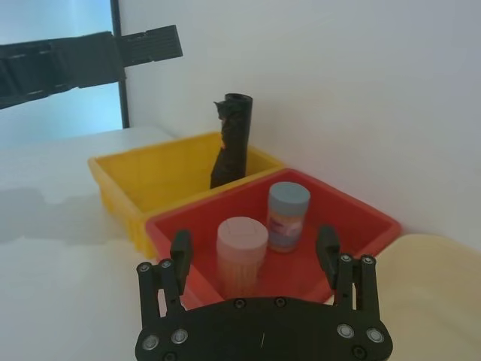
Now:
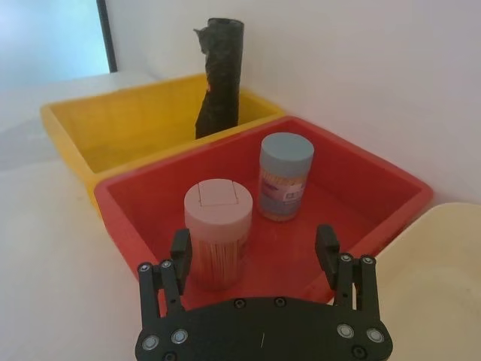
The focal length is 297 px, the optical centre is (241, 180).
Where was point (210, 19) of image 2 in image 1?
[226, 95]
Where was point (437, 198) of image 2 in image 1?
[404, 232]
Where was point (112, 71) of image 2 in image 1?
[125, 126]
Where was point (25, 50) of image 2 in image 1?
[52, 108]
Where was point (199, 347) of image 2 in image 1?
on the gripper
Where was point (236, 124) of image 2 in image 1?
[245, 174]
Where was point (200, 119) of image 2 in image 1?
[215, 170]
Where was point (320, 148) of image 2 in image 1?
[314, 194]
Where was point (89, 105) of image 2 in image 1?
[125, 159]
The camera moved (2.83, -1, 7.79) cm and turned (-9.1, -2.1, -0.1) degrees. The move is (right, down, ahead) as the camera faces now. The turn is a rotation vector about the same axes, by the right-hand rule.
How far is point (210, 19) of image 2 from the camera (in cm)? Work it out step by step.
Match in image 1: (226, 95)
Lens distortion: small
Without the rotation = (226, 95) rotated by (9.1, 2.1, 0.1) degrees = (237, 41)
Parallax in x = 237 - 210 = 27 px
Pixels from centre = 237 - 241 = -4 px
Depth = (focal length * move right - pixels from centre * move ahead) / parallax = (297 * 2.83 - (-4) * 7.79) / 27 = (840.51 - (-31.16)) / 27 = 871.67 / 27 = 32.3 cm
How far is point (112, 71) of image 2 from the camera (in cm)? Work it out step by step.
Match in image 1: (125, 126)
Lens distortion: small
Without the rotation = (125, 126) rotated by (9.1, 2.1, 0.1) degrees = (133, 76)
Parallax in x = 133 - 112 = 21 px
Pixels from centre = 133 - 241 = -108 px
Depth = (focal length * move right - pixels from centre * move ahead) / parallax = (297 * 2.83 - (-108) * 7.79) / 21 = (840.51 - (-841.32)) / 21 = 1681.83 / 21 = 80.1 cm
